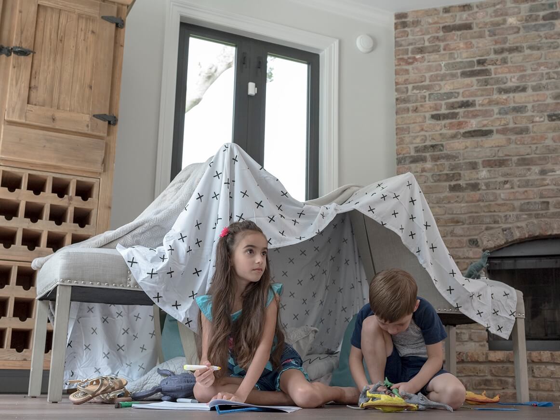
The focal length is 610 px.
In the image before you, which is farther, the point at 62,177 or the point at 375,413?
the point at 62,177

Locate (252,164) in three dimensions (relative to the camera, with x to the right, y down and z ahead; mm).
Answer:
(-108, -178, 2393)

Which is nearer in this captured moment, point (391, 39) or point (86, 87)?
point (86, 87)

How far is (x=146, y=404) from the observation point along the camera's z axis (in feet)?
6.06

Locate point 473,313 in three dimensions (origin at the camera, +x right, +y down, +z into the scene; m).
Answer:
(0.83, 0.44, 2.61)

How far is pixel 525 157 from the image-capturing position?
4.13 m

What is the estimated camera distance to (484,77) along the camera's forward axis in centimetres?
434

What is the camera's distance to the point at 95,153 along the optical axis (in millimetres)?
3051

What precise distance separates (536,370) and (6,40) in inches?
139

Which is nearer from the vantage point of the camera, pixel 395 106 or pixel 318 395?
pixel 318 395

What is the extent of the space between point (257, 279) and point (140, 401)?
0.57 meters

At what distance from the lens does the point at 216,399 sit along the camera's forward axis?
167 centimetres

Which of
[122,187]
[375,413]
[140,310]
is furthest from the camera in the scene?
[122,187]

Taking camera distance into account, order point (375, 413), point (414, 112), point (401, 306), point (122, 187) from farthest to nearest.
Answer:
point (414, 112), point (122, 187), point (401, 306), point (375, 413)

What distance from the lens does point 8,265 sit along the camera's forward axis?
2803mm

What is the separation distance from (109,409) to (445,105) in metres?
3.40

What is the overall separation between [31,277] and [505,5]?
363 centimetres

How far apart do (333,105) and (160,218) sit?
239cm

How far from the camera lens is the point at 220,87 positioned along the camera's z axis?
427cm

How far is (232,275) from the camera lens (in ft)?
7.00

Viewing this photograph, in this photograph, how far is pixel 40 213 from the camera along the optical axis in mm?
3119

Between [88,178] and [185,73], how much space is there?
139cm

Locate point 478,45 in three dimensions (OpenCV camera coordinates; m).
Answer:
(1.42, -1.18, 4.39)
